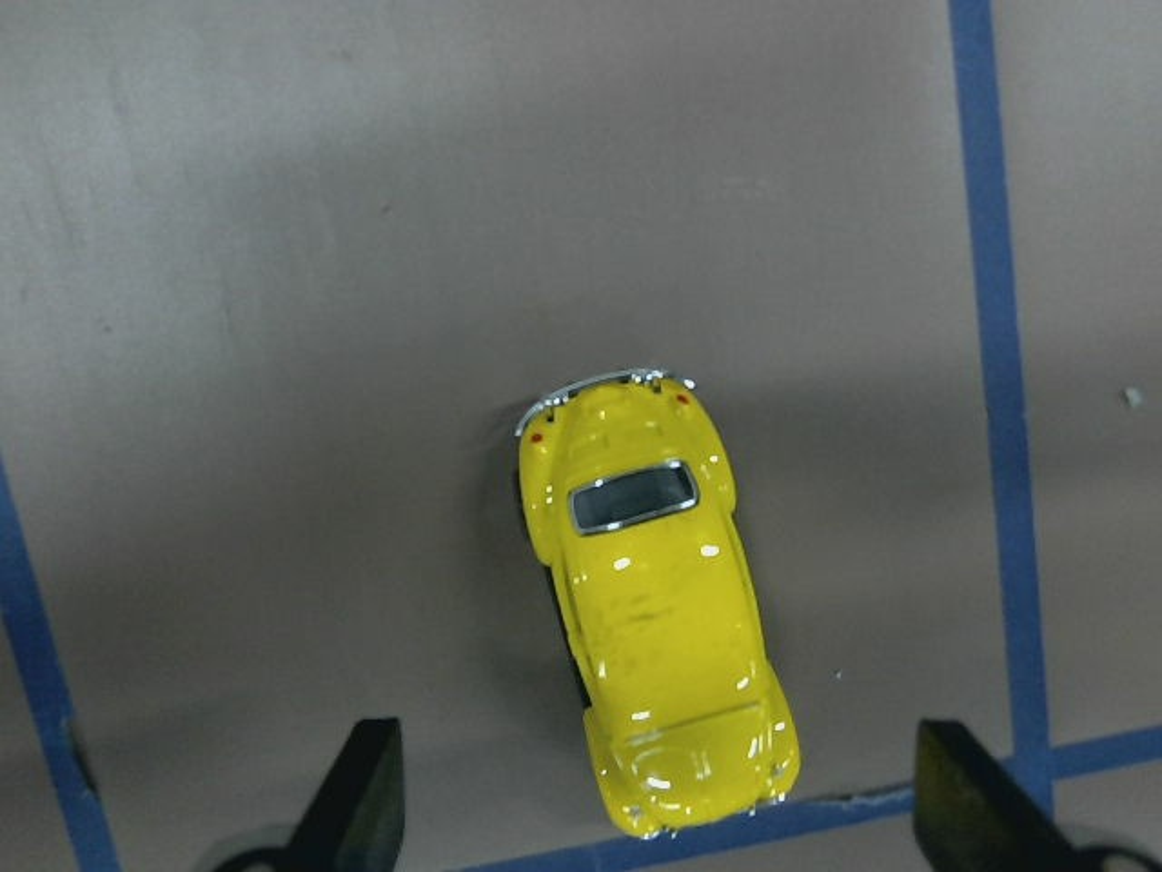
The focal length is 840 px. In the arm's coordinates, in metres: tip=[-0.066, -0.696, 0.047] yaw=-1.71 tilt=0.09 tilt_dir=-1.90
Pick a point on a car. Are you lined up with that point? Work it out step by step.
Car: pixel (623, 467)
Going straight down, the gripper lands at: (638, 704)
Gap right in the picture ~ -0.002 m
Gap up in the picture ~ 0.050 m
Picture right, in the arm's axes = (cos(yaw), sin(yaw)) = (cos(-1.71), sin(-1.71)) = (-0.139, -0.990)
Picture up, in the arm's axes = (-sin(yaw), cos(yaw)) = (0.990, -0.139)
Move = gap right * picture right + gap up * picture up = -0.002 * (-0.139, -0.990) + 0.050 * (0.990, -0.139) = (0.050, -0.005) m
Target = tip + move = (-0.066, -0.696) + (0.050, -0.005) = (-0.016, -0.701) m
Distance to move = sqrt(0.050**2 + (-0.005)**2) = 0.050 m
Lined up (within 0.02 m)? 0.050 >= 0.02, so no
